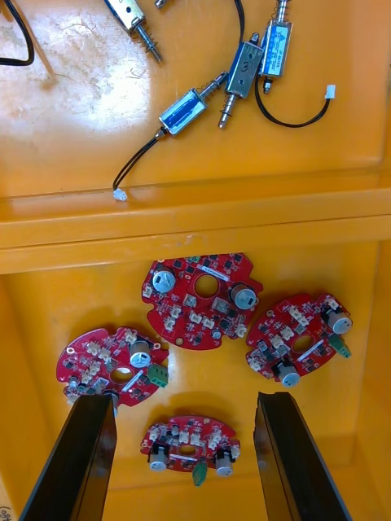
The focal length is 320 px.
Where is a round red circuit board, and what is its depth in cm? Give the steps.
Position in the image: (274, 337)
Endpoints: (249, 362), (347, 312)
Apparent span = √((347 - 249)² + (362 - 312)²) = 110 px
True span ≈ 9.0 cm
Distance from the camera = focal length · true span / apparent span = 320 · 9.0 / 110 = 26.2 cm
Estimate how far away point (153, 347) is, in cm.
26.6
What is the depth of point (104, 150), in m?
0.22
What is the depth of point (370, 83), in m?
0.22
